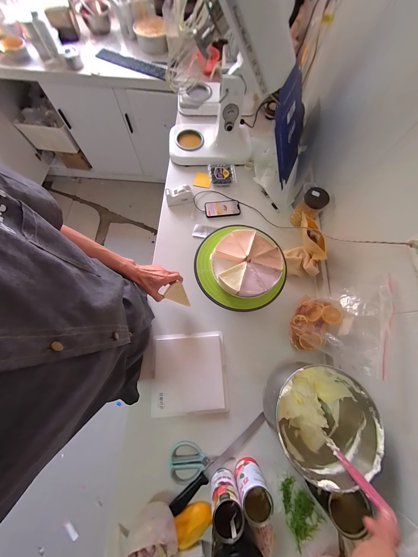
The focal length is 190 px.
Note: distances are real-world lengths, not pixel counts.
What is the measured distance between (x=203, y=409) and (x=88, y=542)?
1.383 feet

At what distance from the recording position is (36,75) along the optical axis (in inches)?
42.21

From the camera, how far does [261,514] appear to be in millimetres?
435

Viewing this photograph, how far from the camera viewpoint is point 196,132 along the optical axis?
879mm

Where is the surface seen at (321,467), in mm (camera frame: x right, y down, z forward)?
(255, 428, 422)

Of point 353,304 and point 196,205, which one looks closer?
point 353,304

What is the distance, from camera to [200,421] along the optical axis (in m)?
0.581

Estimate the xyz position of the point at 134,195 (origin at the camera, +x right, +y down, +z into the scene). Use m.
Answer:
(-0.682, -0.760, 1.704)

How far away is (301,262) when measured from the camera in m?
0.702

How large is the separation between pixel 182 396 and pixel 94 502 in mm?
389

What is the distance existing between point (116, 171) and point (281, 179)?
145.5 cm

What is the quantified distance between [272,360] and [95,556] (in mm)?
667

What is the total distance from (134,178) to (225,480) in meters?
1.980

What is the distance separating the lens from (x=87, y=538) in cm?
49.0

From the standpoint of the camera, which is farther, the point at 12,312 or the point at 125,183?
the point at 125,183

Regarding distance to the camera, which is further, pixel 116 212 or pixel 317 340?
pixel 116 212

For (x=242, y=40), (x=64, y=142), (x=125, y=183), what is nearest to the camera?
(x=242, y=40)

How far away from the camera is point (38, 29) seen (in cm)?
93.6

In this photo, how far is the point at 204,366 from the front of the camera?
61.8cm

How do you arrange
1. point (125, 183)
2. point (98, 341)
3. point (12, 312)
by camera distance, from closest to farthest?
point (12, 312) < point (98, 341) < point (125, 183)

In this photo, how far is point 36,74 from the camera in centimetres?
107.1

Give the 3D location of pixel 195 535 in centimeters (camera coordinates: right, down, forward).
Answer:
(-3.5, 66.8, 48.5)

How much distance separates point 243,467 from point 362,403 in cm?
35.6
